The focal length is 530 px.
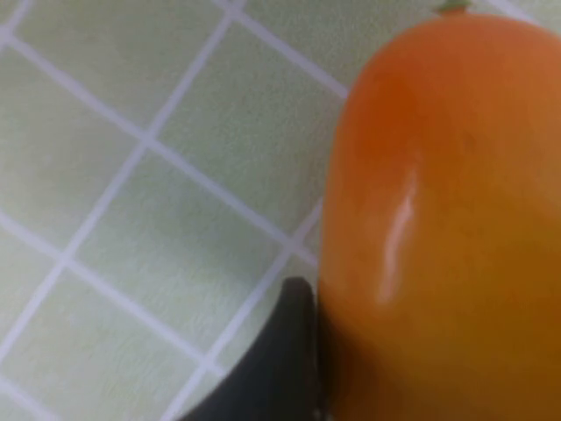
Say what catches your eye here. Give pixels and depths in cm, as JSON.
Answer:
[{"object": "mango", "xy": [438, 219], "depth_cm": 9.1}]

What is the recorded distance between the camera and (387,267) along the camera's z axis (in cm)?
9.4

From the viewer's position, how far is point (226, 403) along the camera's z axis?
74 mm

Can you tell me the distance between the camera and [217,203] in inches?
5.60

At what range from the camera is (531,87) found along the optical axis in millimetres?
93

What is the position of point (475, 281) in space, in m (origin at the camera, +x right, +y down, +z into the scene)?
(0.034, 0.011, 0.089)

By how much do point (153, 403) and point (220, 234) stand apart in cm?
5.2

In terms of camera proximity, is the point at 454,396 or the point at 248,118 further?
the point at 248,118

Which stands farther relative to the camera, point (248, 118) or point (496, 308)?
point (248, 118)

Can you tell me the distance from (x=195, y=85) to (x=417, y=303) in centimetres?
8.4

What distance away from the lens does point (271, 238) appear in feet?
0.467

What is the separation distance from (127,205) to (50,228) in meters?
0.022

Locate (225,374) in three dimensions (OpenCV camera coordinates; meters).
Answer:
(-0.013, 0.044, 0.147)

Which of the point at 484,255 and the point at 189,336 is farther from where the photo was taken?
the point at 189,336

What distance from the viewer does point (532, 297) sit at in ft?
0.286

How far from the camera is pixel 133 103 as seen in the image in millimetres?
142

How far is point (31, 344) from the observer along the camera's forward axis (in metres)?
0.148
